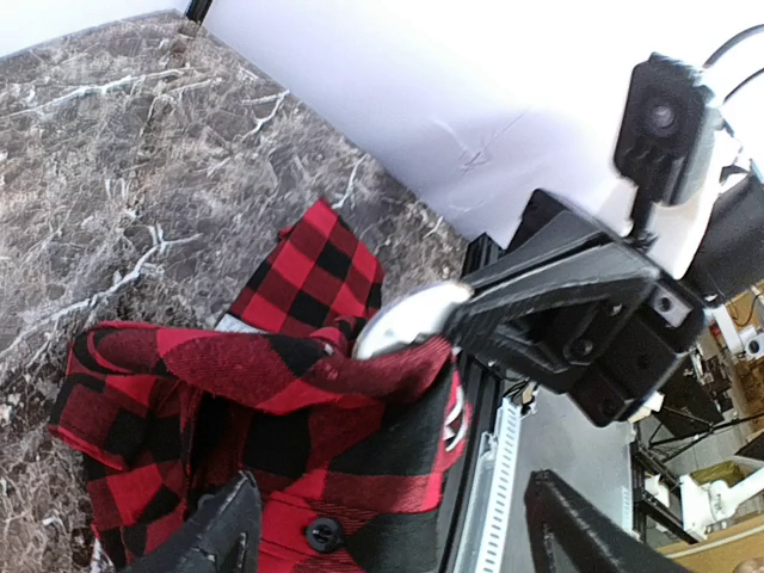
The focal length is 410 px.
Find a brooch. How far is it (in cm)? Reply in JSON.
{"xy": [405, 324], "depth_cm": 11.2}
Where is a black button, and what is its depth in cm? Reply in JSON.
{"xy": [324, 533], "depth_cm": 11.5}
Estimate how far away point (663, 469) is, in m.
0.72
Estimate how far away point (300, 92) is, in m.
0.69
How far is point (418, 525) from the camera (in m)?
0.11
